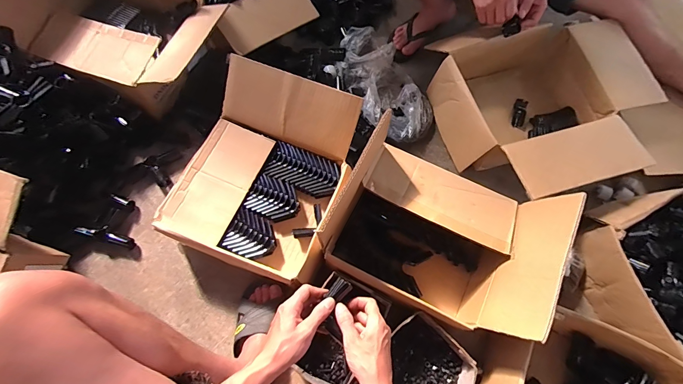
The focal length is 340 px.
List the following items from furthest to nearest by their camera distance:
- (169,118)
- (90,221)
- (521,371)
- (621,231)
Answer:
(169,118)
(90,221)
(621,231)
(521,371)

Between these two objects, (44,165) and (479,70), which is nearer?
(44,165)

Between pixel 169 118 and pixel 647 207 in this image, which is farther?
pixel 169 118

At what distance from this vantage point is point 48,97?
728mm

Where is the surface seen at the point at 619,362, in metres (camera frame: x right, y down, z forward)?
(0.547, 0.337, 0.664)

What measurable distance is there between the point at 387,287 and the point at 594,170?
1.596 feet

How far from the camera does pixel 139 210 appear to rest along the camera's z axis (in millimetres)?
811

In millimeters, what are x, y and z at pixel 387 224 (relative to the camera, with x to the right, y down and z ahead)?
(105, 75, 773)

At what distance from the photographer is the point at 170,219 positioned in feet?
2.238

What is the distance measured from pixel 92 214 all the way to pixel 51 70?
1.098ft

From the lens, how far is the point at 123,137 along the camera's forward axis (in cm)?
82.7

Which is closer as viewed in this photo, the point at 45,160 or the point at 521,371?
the point at 521,371

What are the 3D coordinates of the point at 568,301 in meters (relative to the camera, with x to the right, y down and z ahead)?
(0.495, 0.238, 0.734)

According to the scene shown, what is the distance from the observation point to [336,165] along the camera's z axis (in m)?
0.751

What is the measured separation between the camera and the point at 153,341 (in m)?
0.473

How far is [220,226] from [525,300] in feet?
1.871

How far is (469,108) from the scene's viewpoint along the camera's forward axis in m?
0.800

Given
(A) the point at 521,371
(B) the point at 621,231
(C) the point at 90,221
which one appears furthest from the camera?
(C) the point at 90,221

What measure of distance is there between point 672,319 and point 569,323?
181 mm

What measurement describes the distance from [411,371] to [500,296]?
0.797 ft

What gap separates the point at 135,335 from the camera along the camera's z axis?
1.479ft

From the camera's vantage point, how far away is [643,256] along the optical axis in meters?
0.673

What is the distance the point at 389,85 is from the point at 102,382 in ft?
2.858
